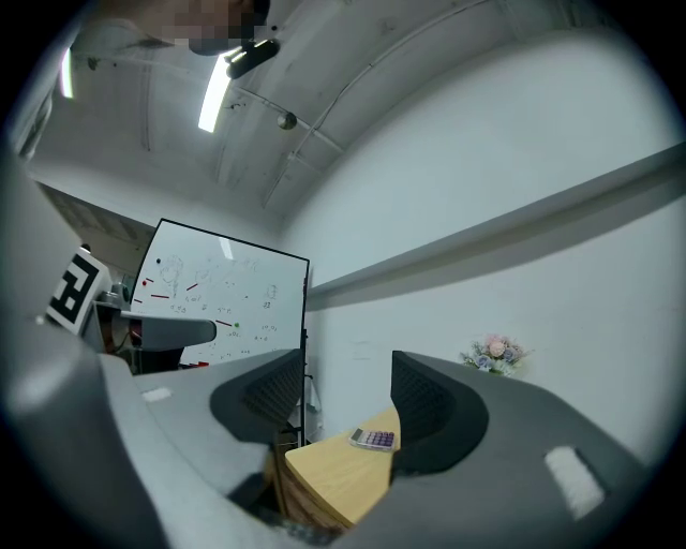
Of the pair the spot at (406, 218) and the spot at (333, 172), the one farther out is the spot at (333, 172).
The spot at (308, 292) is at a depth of 136.3 cm.
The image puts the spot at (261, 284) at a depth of 102.7 cm.
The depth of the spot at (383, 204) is 90.7 cm.
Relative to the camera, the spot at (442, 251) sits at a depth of 68.6 cm.
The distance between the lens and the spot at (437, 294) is 68.9 cm.
